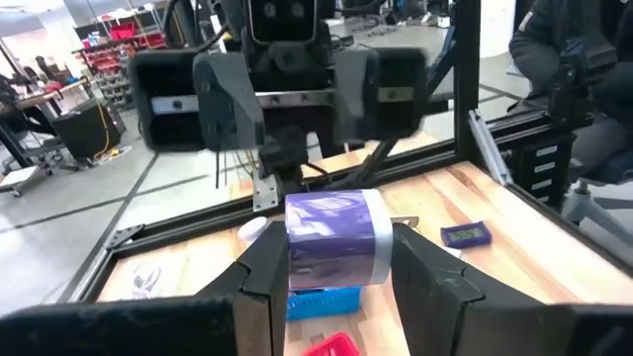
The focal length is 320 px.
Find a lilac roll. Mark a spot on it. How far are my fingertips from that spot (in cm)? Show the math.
Where the fingertips would meet: at (349, 237), depth ~ 11.0 cm
Lilac roll: at (331, 242), depth ~ 9.0 cm
Forward = object depth - fingertip depth = 9.0 - 11.0 = -2.0 cm
Right of the fingertips ~ -0.7 cm
Down from the fingertips ~ -0.2 cm
Total distance = sqrt(forward**2 + right**2 + down**2) = sqrt((-2.0)**2 + (-0.7)**2 + (-0.2)**2) = 2.1 cm
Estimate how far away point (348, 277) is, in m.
0.10
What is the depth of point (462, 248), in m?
0.45
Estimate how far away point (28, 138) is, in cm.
360.3
